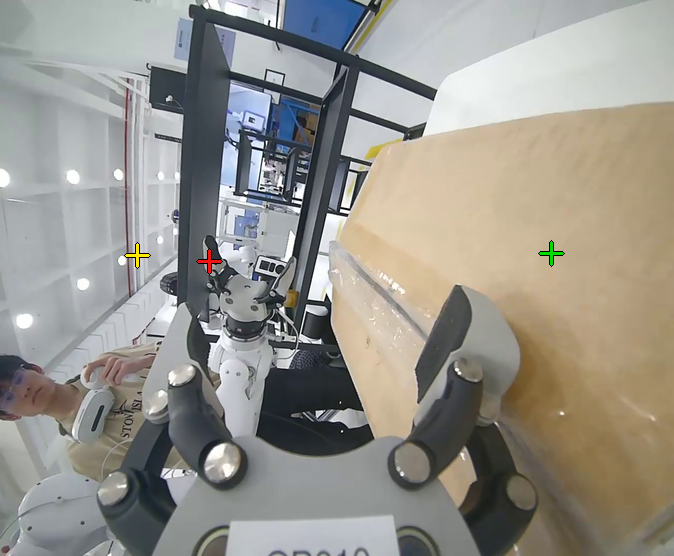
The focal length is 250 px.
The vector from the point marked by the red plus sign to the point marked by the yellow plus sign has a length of 619 centimeters.
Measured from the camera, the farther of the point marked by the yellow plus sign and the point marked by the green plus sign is the point marked by the yellow plus sign.
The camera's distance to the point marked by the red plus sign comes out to 35 centimeters.
